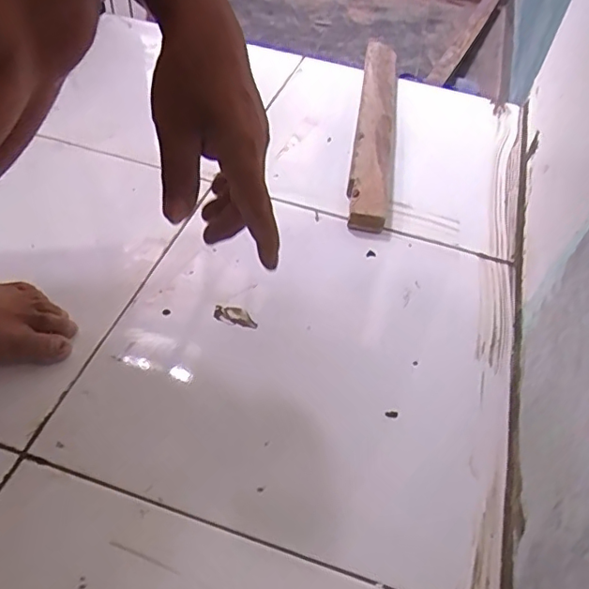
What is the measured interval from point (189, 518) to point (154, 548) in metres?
0.033

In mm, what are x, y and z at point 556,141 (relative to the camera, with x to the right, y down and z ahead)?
(378, -221, 789)

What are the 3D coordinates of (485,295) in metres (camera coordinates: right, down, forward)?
(0.219, 0.002, 0.628)

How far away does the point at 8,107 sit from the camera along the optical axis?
38.2 cm

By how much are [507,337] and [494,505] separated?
19.5 cm

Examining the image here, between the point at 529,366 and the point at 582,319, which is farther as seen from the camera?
the point at 529,366

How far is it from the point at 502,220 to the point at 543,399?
33.3 centimetres

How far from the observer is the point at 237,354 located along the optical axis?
547 mm

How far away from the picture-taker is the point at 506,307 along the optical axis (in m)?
0.615

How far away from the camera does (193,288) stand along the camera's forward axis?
59.7cm

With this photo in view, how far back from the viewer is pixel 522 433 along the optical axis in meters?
0.491

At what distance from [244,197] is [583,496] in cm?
28.7

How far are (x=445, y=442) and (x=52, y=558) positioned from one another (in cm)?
33.5

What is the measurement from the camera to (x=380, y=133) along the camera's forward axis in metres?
0.782

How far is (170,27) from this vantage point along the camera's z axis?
1.118 ft

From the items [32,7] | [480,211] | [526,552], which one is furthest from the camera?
[480,211]

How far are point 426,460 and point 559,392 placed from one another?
4.96 inches

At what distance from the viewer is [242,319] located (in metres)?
0.572

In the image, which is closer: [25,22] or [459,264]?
[25,22]

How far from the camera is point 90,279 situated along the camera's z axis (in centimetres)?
60.8

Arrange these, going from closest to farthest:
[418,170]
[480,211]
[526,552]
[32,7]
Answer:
[32,7], [526,552], [480,211], [418,170]

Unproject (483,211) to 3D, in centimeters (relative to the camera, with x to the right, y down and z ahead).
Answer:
(27.1, -11.9, 78.5)

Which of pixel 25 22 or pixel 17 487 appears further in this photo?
pixel 17 487
